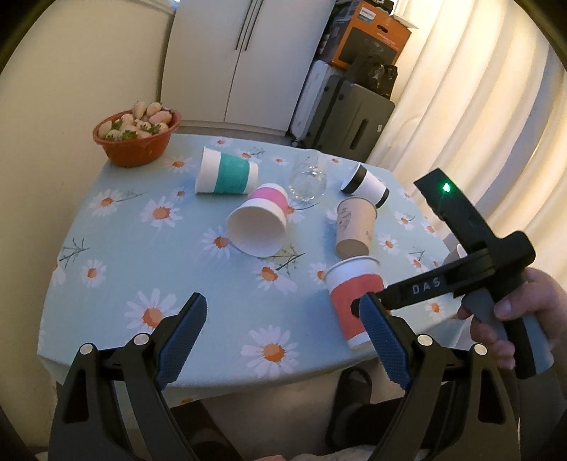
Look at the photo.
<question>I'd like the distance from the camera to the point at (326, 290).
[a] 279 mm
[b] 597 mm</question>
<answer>[a]</answer>
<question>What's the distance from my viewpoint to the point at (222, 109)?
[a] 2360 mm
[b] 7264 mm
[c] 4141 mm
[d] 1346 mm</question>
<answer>[d]</answer>
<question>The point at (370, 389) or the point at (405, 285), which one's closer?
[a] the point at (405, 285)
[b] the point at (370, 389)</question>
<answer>[a]</answer>
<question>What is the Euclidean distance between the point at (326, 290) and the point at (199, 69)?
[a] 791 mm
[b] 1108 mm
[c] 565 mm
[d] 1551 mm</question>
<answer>[d]</answer>
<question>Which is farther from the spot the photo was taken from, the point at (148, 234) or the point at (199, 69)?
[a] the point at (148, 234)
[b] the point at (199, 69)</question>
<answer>[b]</answer>
